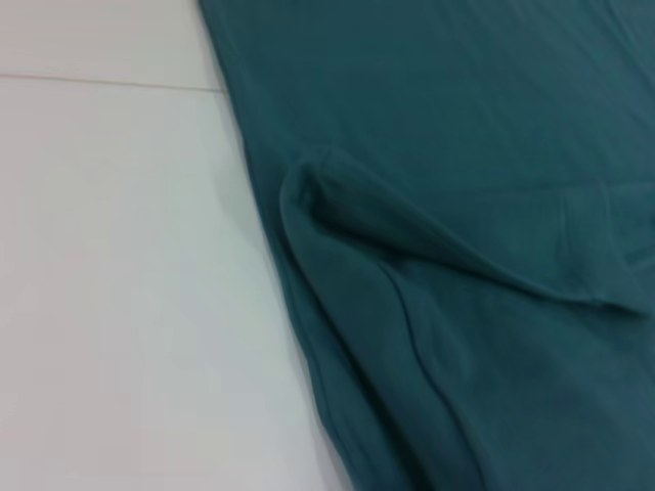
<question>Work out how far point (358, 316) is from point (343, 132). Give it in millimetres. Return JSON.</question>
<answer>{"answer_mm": 119}</answer>
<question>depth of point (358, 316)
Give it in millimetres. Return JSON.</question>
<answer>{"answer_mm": 252}</answer>
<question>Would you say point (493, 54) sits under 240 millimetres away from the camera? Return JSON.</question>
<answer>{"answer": false}</answer>
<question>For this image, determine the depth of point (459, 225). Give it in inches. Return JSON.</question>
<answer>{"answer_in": 12.3}</answer>
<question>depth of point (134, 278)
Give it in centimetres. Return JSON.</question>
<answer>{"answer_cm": 24.3}</answer>
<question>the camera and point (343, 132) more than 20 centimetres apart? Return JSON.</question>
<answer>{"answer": true}</answer>
